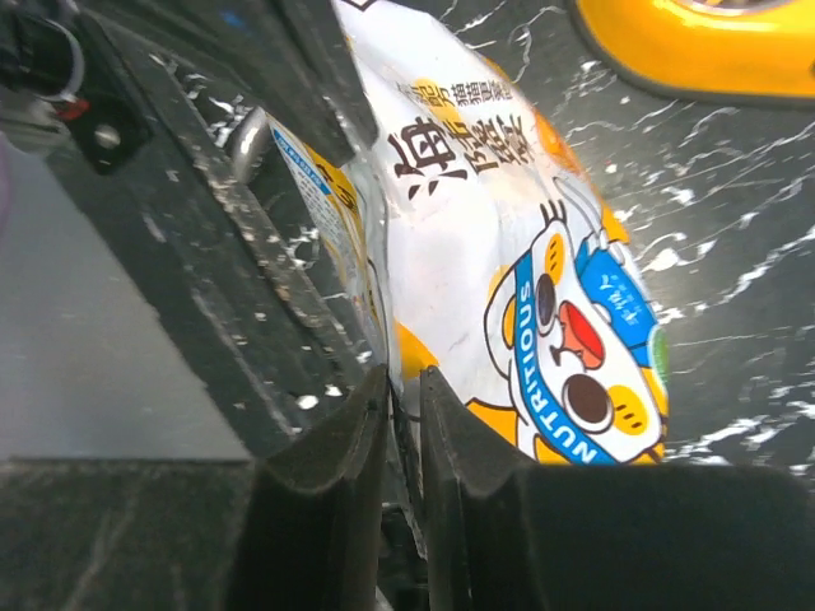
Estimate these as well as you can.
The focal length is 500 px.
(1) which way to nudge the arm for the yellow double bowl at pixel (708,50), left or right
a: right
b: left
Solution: a
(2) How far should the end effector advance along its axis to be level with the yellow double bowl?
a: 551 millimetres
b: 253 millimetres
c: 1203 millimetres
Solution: b
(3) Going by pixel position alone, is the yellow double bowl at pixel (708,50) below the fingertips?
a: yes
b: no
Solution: b
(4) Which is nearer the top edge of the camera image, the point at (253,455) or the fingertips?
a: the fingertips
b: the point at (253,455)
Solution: a
